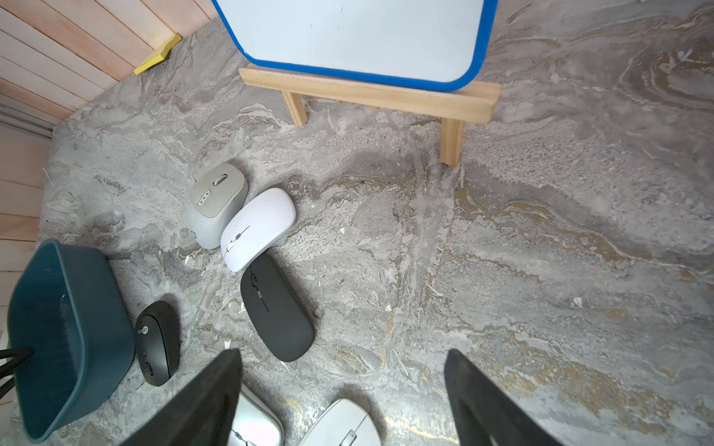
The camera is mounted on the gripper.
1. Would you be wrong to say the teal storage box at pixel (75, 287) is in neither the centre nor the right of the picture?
no
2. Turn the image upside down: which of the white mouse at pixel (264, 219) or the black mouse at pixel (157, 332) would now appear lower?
the white mouse
